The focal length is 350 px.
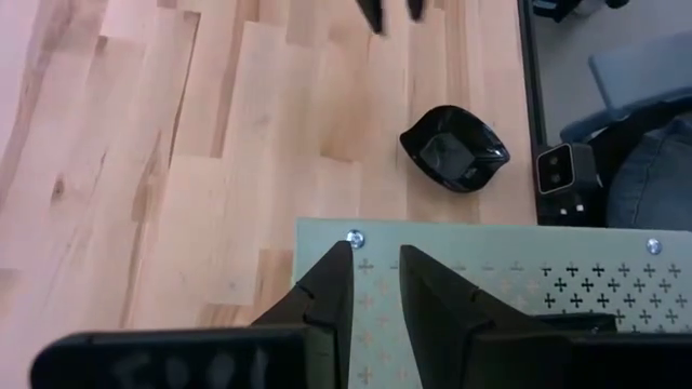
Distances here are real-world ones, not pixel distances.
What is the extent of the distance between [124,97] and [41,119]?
0.069m

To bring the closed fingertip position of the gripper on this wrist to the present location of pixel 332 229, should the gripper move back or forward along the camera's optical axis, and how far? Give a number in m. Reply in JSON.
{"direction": "forward", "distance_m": 0.059}

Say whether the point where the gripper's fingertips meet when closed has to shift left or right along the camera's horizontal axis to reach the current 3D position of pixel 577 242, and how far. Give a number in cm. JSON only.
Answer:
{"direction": "right", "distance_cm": 11.4}

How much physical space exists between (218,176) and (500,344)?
304mm

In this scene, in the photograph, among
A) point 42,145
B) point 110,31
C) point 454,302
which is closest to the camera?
point 454,302

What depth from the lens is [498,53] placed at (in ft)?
1.335

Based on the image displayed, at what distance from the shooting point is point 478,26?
0.413m

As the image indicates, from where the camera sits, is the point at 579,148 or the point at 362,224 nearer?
the point at 362,224

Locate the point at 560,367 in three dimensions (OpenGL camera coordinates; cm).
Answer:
(2.4, -1.9, -3.9)

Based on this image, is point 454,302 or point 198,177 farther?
point 198,177

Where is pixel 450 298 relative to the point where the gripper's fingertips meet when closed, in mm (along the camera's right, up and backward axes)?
(10, -1, 39)

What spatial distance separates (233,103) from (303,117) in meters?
0.069

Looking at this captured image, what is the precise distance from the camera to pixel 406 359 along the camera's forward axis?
6.21 inches

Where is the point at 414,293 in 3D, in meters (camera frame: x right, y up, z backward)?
(0.016, -0.024, -0.088)

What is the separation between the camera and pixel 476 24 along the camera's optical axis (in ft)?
1.355

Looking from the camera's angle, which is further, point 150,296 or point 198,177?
point 198,177

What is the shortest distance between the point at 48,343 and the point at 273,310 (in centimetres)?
30.6

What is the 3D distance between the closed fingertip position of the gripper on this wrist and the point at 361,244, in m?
0.059

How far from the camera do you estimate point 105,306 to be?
0.276 meters

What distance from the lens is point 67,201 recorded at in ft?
0.954

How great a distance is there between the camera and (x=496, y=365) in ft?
0.170

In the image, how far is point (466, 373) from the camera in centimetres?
6.1

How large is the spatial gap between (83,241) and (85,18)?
217 mm

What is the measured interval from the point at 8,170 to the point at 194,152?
0.147m

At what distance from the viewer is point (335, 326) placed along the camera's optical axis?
6.1cm

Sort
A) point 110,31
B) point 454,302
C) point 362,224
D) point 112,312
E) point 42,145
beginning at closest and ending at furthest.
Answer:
1. point 454,302
2. point 362,224
3. point 112,312
4. point 42,145
5. point 110,31

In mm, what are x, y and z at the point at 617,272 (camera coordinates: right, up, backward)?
(145, -41, -187)
